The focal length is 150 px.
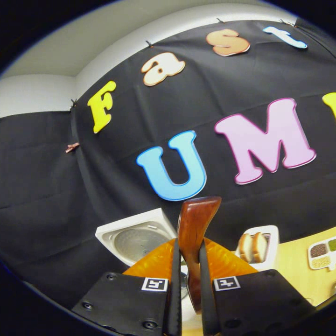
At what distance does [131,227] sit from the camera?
1.234 ft

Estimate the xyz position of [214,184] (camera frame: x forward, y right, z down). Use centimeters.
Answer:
(62.4, 20.1, 8.2)

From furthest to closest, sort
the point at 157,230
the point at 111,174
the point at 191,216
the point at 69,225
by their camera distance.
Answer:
the point at 69,225, the point at 111,174, the point at 157,230, the point at 191,216

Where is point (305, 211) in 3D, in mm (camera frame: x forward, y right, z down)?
(413, 588, 213)

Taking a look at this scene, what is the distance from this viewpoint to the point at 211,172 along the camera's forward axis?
2.046 ft

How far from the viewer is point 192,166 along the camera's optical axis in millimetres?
659

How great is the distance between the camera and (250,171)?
53.8 centimetres

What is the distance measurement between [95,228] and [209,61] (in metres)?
1.279

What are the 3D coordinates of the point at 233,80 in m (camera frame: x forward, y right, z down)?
(0.493, 0.262, -0.432)

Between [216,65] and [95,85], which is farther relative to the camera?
[95,85]

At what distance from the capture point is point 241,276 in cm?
5.5

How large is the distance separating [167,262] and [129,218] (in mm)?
334

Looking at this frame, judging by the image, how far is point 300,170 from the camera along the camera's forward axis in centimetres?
41.7

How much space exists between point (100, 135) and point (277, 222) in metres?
1.062

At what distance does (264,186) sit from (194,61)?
0.753m

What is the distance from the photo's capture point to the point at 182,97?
0.631 m

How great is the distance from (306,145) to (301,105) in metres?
0.194

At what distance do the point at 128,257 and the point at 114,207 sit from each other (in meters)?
0.461

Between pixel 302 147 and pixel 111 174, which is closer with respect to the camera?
pixel 302 147

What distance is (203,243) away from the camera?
113 mm

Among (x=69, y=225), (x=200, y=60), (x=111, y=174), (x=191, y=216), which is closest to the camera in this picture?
(x=191, y=216)

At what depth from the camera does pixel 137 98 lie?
729 mm

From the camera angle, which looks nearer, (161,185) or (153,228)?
(153,228)
